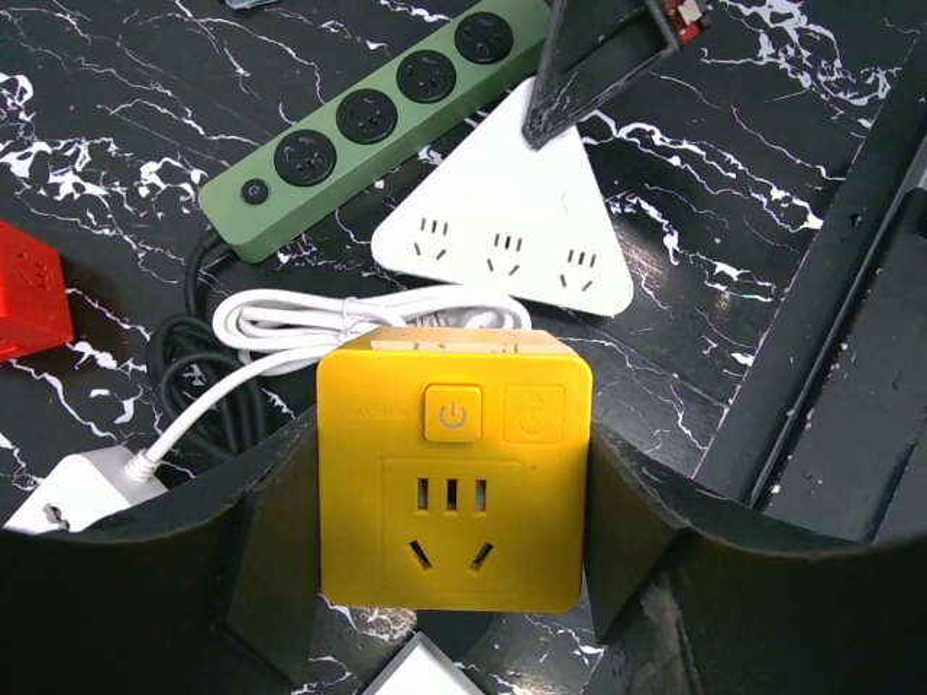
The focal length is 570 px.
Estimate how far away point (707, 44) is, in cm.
38.6
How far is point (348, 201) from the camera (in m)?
0.358
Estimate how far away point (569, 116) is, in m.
0.288
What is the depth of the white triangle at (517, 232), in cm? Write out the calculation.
Actual span ≈ 12.1 cm
Opposite edges: (446, 161), (599, 314)
Span in pixels = √((599 - 446)² + (314 - 161)²) = 216 px
Depth = focal length × actual span / span in pixels = 570 × 12.1 / 216 = 31.9 cm
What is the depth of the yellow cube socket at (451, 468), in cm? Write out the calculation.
Actual span ≈ 5.7 cm
Opposite edges: (320, 466), (585, 472)
Span in pixels = √((585 - 320)² + (472 - 466)²) = 265 px
Depth = focal length × actual span / span in pixels = 570 × 5.7 / 265 = 12.3 cm
